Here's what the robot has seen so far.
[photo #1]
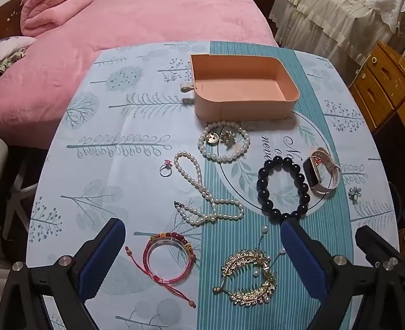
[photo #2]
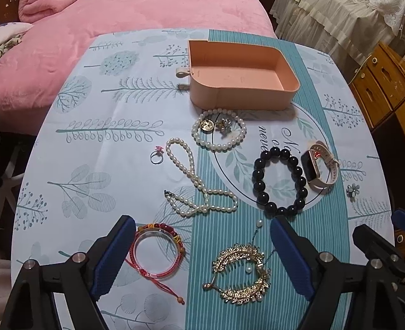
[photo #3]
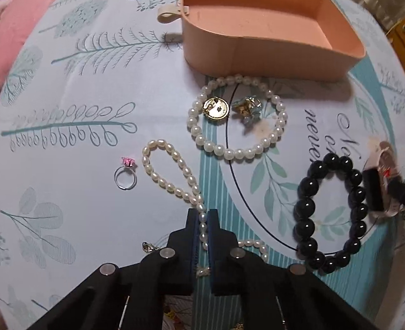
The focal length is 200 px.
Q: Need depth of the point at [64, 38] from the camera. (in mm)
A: 157
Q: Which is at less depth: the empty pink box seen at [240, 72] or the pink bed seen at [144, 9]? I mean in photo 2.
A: empty pink box
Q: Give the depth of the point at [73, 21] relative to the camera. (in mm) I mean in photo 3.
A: 164
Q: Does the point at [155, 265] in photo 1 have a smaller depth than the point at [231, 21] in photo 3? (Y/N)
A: N
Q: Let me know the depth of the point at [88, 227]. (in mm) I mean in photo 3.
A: 120
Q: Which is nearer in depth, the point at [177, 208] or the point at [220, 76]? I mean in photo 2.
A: point at [177, 208]
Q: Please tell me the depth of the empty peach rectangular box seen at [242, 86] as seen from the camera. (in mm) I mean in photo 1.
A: 346
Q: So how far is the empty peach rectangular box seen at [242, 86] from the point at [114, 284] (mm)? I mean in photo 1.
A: 385
